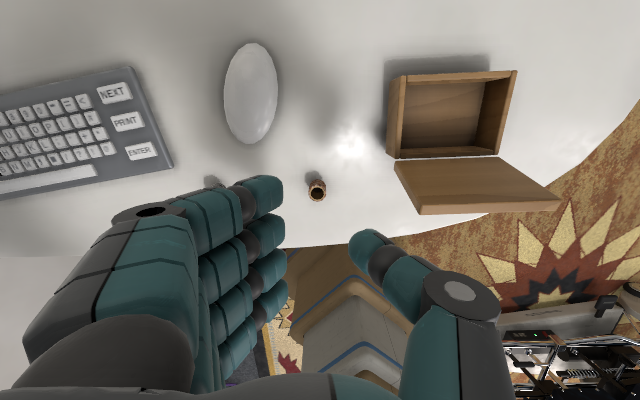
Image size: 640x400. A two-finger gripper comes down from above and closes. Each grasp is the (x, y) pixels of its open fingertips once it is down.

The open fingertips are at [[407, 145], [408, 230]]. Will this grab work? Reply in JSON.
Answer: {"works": false, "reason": "off_balance"}

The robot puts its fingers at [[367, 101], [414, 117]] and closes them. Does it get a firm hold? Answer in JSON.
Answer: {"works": true}

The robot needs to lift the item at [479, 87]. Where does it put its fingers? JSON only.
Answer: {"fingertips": [[513, 220], [524, 154]]}

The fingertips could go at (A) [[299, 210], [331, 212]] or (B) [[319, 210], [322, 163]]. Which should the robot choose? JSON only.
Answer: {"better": "B", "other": "misses"}

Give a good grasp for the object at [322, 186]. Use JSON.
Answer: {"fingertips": [[300, 186], [333, 188]]}

